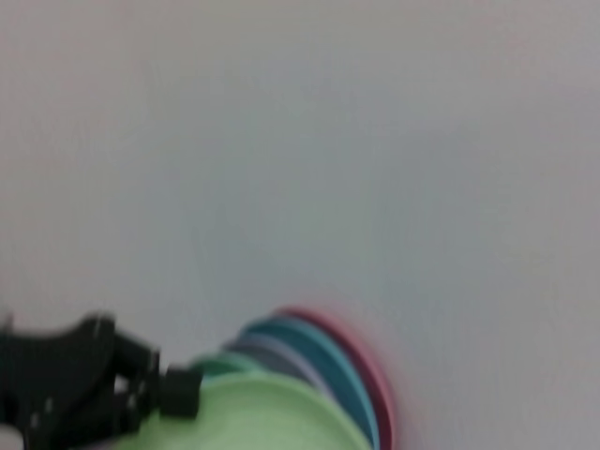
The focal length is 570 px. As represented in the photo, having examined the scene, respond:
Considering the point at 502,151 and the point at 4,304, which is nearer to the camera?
the point at 502,151

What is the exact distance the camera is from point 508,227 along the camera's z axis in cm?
43.2

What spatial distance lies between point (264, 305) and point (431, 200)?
0.747 ft

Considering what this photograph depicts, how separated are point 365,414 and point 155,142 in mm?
349

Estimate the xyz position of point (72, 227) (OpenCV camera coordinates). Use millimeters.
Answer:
(-298, 1, 730)

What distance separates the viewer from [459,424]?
504 millimetres

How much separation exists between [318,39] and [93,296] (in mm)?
480

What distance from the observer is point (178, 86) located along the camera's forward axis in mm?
565

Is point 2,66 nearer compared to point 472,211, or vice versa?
point 472,211

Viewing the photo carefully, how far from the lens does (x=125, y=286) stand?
71.7 centimetres

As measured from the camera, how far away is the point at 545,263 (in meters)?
0.42

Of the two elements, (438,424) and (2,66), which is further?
(2,66)

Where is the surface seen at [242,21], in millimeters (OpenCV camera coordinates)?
(-56, -181, 502)

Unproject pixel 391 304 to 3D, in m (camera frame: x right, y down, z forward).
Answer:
(0.076, 0.070, 0.511)

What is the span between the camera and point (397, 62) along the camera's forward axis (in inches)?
17.35

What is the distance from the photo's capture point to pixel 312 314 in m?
0.56

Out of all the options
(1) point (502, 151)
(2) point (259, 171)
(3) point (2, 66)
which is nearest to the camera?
(1) point (502, 151)

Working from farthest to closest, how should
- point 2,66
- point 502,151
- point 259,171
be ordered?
point 2,66
point 259,171
point 502,151

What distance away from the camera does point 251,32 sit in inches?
19.74

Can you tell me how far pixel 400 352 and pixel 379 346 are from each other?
0.02m

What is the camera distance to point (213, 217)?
0.60 meters

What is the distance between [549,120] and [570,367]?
18.7cm

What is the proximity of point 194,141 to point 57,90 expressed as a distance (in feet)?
0.67
